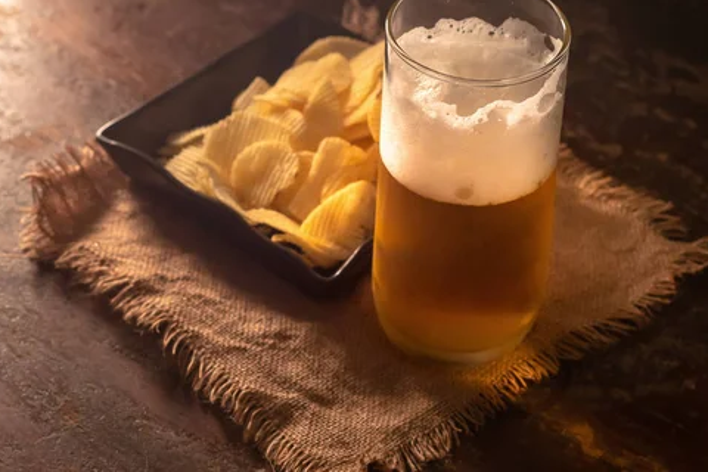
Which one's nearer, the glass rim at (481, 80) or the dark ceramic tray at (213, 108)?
glass rim
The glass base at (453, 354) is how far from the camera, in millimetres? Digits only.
639
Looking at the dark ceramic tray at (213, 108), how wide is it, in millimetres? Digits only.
117
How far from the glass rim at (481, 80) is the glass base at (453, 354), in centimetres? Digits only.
12.8
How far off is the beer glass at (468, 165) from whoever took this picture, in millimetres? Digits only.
578
